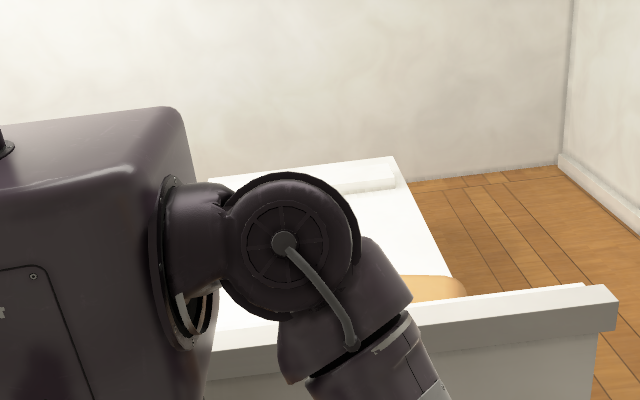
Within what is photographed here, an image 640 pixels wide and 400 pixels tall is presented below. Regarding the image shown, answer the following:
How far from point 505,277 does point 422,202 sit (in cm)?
97.2

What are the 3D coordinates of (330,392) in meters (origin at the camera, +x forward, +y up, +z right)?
(0.364, -0.125, 0.007)

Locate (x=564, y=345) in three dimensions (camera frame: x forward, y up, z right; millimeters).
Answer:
(1115, -289, 486)

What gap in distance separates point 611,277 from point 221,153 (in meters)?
2.458

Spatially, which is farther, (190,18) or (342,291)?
(190,18)

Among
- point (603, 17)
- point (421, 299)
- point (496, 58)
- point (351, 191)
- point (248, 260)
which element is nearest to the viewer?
point (248, 260)

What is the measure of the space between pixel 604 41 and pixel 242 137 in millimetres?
2285

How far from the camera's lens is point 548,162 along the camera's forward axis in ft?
13.070

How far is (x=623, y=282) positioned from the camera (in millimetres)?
2678

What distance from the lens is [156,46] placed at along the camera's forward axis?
350.4 cm

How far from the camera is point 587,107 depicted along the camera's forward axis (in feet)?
11.557

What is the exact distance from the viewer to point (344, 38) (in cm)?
354.6

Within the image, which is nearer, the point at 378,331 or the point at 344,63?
the point at 378,331

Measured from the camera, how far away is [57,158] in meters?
0.369

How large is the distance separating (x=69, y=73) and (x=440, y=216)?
2.499 metres

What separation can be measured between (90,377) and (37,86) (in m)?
3.687

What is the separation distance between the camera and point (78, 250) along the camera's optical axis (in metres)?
0.340

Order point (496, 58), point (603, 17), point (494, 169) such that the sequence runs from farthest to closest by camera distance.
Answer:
point (494, 169), point (496, 58), point (603, 17)

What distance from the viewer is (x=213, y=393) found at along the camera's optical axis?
1.118 meters

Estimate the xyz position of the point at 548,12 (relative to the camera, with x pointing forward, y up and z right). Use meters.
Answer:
(3.547, 1.186, 1.445)

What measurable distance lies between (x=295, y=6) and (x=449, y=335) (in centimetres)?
281.8

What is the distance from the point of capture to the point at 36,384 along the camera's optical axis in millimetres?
369

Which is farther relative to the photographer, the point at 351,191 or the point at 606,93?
the point at 606,93
